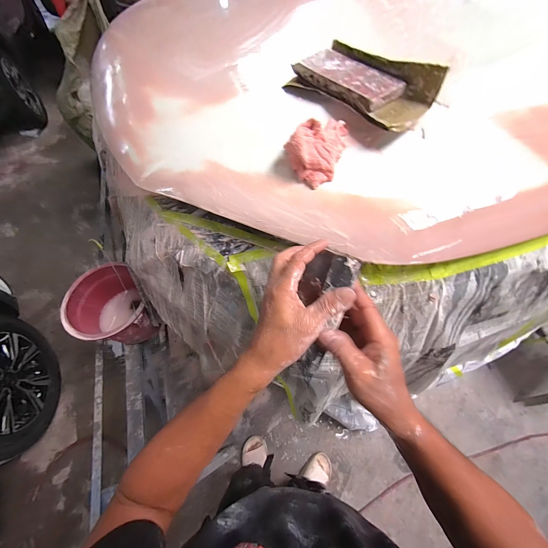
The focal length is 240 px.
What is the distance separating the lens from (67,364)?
1309 mm

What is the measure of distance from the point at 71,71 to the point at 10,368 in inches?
66.56

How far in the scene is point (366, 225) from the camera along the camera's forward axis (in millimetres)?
339

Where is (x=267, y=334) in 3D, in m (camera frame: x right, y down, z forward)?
(-0.007, 0.064, 0.253)

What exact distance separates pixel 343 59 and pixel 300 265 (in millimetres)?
413

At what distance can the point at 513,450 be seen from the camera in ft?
3.903

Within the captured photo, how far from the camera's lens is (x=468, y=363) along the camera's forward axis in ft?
2.354

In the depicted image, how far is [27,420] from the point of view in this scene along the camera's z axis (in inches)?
40.87

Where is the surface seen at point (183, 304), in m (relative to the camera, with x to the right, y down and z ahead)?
(-0.216, 0.074, 0.570)

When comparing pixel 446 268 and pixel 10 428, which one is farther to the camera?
pixel 10 428

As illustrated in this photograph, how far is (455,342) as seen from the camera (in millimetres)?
457

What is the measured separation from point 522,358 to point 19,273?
3.132 m

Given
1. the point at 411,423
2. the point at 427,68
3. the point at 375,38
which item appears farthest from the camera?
the point at 375,38

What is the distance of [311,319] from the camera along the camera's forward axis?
0.251 m

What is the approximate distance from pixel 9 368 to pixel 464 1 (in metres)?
1.956

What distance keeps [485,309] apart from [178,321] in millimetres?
714

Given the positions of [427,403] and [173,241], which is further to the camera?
[427,403]

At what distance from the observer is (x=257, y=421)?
122.0 cm

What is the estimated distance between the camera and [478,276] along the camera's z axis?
0.372 meters

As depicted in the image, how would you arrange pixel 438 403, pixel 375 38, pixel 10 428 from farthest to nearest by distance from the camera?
pixel 438 403 > pixel 10 428 > pixel 375 38

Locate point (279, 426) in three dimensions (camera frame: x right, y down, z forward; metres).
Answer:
(0.027, 0.777, 1.220)

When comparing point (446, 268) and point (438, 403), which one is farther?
point (438, 403)

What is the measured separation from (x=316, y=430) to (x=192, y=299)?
1.064 metres
